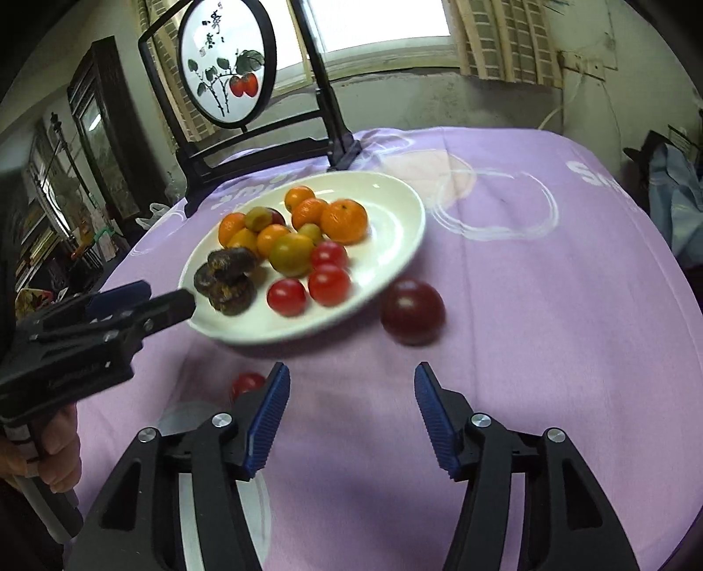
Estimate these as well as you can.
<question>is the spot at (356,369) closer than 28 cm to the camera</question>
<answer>yes</answer>
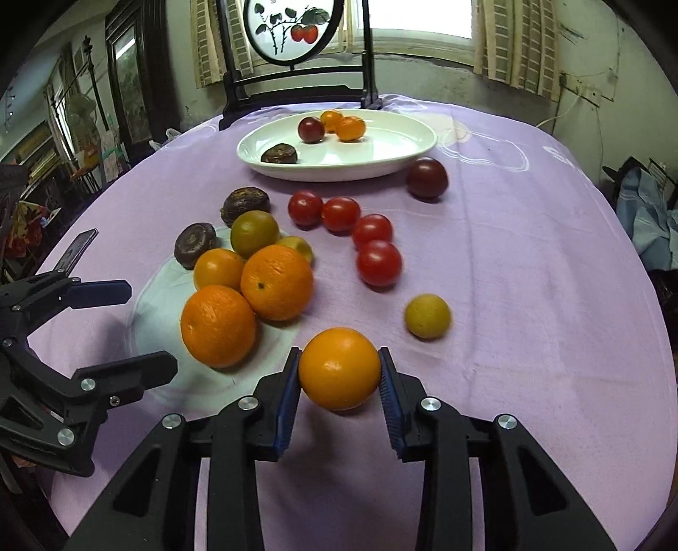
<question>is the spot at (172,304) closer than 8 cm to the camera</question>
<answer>no</answer>
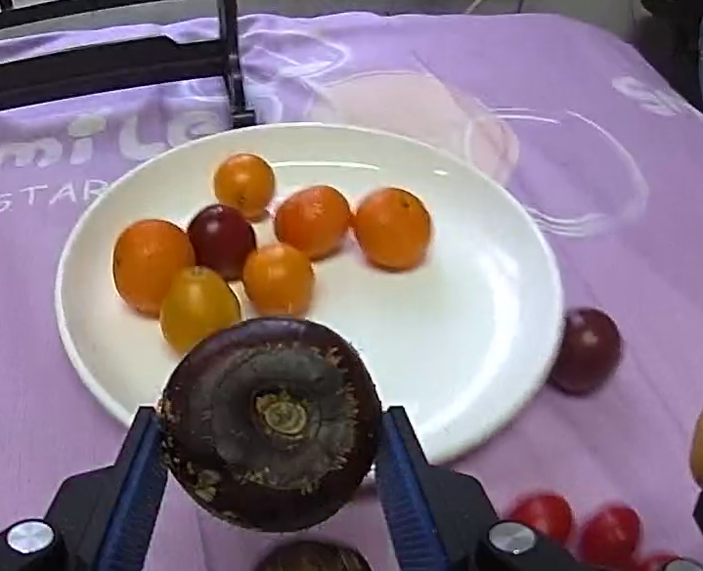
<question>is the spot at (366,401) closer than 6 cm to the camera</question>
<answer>no</answer>
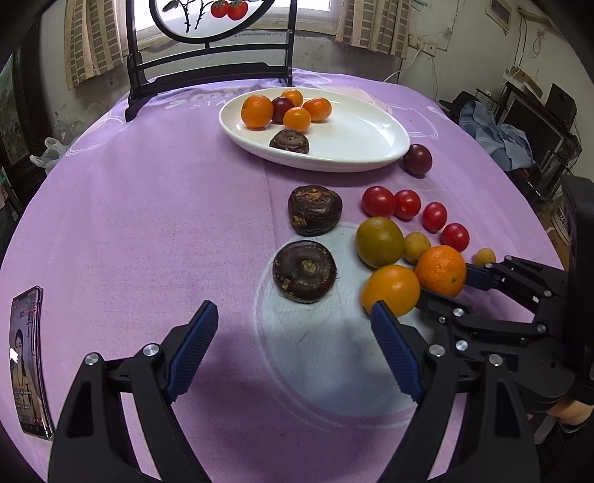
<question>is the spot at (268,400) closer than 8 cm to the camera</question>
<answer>no</answer>
